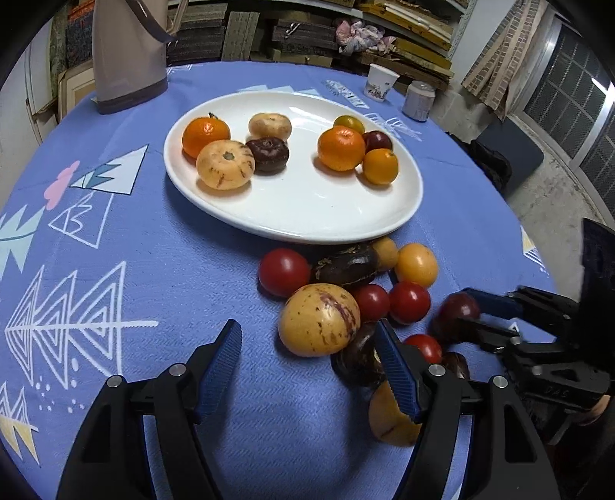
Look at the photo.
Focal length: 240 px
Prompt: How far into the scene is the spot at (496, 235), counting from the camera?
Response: Estimated at 26.6 centimeters.

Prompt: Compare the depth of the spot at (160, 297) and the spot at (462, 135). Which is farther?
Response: The spot at (462, 135) is further away.

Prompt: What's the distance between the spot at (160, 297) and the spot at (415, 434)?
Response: Somewhere around 17.1 centimeters.

